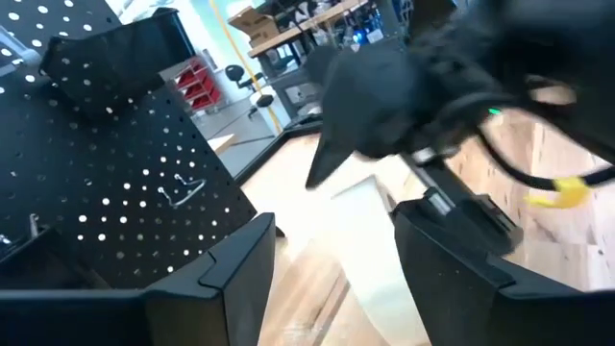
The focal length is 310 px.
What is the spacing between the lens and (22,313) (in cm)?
3.5

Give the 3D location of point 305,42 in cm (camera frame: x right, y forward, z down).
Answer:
(-3.6, 229.2, -98.2)

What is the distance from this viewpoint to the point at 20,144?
25.8 cm

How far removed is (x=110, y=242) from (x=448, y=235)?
1.017ft

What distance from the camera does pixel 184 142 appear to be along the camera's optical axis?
1.166 feet

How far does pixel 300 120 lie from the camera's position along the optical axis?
30.18 inches

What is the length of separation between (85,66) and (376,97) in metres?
0.27

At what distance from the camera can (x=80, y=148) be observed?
0.29 meters

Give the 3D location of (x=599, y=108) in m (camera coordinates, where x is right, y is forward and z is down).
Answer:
(0.101, 0.107, -0.024)

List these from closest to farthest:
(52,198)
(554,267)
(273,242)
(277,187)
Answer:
(273,242) < (554,267) < (52,198) < (277,187)

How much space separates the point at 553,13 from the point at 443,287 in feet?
0.36

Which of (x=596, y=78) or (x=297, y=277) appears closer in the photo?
(x=596, y=78)

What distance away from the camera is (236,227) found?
1.274ft

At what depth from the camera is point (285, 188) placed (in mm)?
538

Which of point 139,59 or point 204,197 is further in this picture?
point 204,197

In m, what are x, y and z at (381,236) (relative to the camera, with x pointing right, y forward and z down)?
(0.039, 0.169, 0.033)

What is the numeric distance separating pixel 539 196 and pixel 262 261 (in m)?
0.29

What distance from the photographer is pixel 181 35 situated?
0.28 m

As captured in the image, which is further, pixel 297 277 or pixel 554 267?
pixel 297 277

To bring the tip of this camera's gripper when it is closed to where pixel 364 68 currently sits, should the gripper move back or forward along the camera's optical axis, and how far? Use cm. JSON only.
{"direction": "forward", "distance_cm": 3.4}

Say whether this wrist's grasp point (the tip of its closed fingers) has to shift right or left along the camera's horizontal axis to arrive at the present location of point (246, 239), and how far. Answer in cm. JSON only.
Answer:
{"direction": "left", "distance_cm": 2.7}

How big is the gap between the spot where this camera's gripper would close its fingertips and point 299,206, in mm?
358

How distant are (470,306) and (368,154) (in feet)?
0.31

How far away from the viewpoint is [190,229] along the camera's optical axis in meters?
0.35

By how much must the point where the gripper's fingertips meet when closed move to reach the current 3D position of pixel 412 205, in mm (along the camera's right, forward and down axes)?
(51, 75, -2)

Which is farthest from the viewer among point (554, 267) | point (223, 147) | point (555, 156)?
point (223, 147)

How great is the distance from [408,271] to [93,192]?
30.2 centimetres
